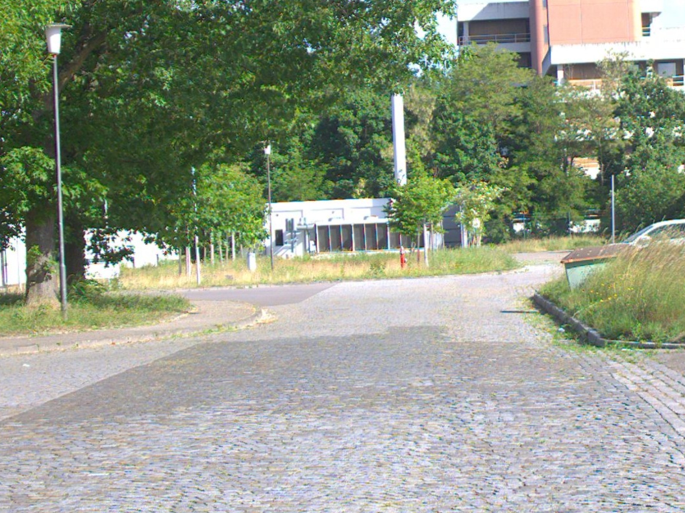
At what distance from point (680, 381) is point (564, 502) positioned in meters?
10.2

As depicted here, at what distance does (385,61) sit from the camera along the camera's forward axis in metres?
44.7

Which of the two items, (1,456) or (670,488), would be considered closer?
(670,488)

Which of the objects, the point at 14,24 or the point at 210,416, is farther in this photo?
the point at 14,24

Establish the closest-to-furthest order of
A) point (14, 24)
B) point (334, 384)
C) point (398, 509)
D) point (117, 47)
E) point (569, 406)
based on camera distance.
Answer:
point (398, 509) < point (569, 406) < point (334, 384) < point (14, 24) < point (117, 47)

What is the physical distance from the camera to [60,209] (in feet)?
147

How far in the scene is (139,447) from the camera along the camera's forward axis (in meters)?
16.3

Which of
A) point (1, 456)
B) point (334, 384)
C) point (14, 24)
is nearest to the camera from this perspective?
point (1, 456)

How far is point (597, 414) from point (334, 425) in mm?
2187

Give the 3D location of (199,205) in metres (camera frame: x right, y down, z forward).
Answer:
(-3.30, -1.16, 51.53)

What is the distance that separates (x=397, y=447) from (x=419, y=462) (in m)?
0.94

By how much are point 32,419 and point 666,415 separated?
5.57m

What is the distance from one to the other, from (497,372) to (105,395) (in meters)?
4.82

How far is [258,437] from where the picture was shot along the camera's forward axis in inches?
657

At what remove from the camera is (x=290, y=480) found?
546 inches

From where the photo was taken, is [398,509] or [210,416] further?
[210,416]

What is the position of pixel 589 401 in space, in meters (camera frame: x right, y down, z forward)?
(2.19, 1.27, 19.64)

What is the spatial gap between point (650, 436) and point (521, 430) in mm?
1204

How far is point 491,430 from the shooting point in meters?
17.0

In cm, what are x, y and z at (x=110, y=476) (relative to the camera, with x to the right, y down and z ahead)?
(-149, 141, 1438)

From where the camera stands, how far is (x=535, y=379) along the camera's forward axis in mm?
23249

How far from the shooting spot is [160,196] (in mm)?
49063

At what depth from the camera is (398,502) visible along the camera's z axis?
1271 centimetres
